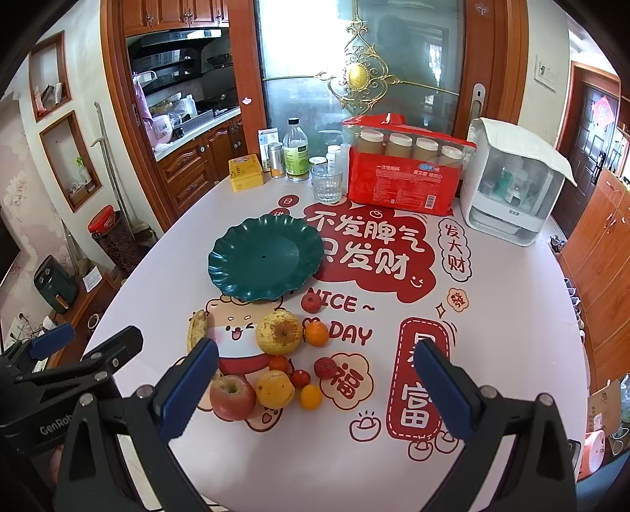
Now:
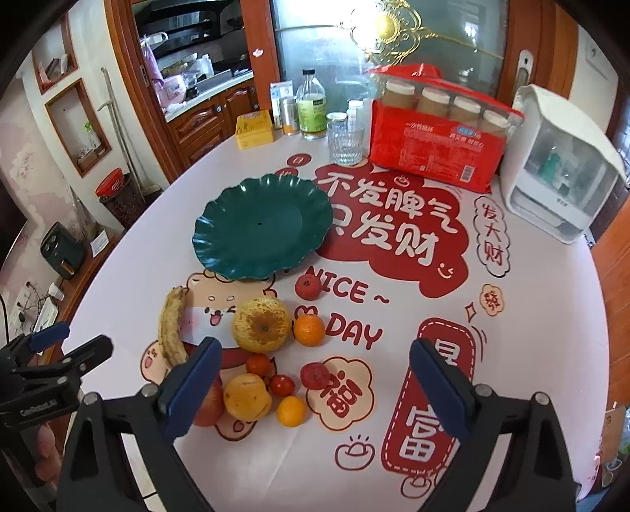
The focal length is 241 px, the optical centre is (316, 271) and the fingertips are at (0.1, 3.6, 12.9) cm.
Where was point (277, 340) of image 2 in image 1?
[293, 342]
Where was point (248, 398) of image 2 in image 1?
[277, 387]
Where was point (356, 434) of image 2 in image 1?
[364, 410]
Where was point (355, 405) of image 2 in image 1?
[359, 388]
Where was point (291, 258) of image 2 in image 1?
[294, 282]
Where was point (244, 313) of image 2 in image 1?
[267, 323]
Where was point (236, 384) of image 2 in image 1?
[265, 378]
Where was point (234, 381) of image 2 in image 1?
[264, 376]
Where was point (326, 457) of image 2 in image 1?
[342, 432]
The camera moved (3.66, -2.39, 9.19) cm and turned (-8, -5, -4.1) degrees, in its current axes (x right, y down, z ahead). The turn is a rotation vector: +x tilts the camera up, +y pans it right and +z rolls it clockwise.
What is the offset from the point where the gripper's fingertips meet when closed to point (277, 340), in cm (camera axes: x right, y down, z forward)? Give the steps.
In image 1: (293, 342)
Lens distortion: small
Without the rotation = (293, 342) rotated by (8, 5, 4.1) degrees = (311, 305)
Disparity in y = 305 − 340 = -35 px
Pixels from centre = 305 − 271 = 34 px
Depth = (focal length × move down − pixels from centre × move ahead) ÷ disparity = (241 × (-2.39) − 34 × 9.19) ÷ (-35) = (-575.99 − 312.46) ÷ (-35) = -888.45 ÷ (-35) = 25.4 cm
Right of the camera ≈ -4.3 cm
Down from the camera ≈ 7.5 cm
From the fingertips = (right, down, depth) − fingertips = (-4.3, 7.5, 25.4) − (0.1, 3.6, 12.9) = (-4.4, 3.9, 12.5) cm
Between the fingers? no
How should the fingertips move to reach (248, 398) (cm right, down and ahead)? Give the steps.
In image 1: (277, 387)
Lens distortion: too large to triangulate
Estimated depth ≈ 21.6 cm
Right of the camera ≈ -7.0 cm
Down from the camera ≈ 13.1 cm
From the fingertips = (right, down, depth) − fingertips = (-7.0, 13.1, 21.6) − (0.1, 3.6, 12.9) = (-7.1, 9.5, 8.7) cm
Between the fingers? no
